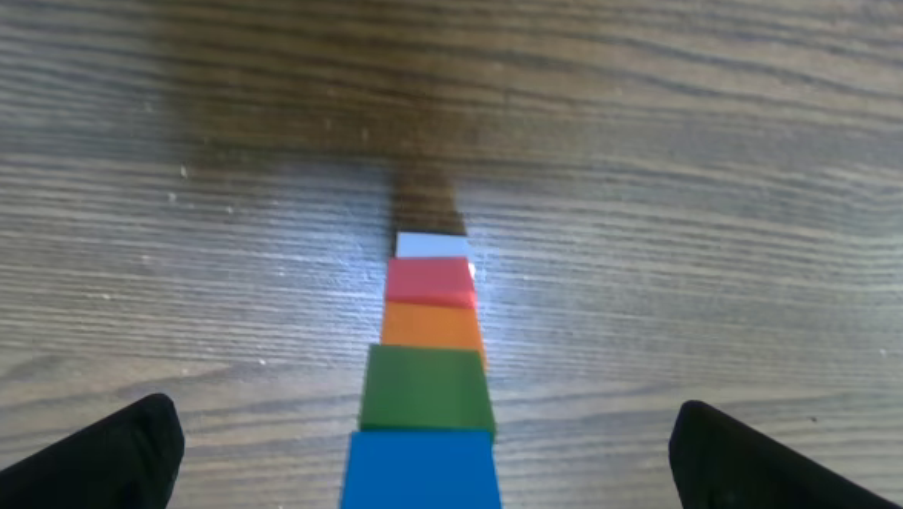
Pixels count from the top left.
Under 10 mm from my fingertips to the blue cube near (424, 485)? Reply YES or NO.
NO
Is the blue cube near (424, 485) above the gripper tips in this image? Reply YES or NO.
NO
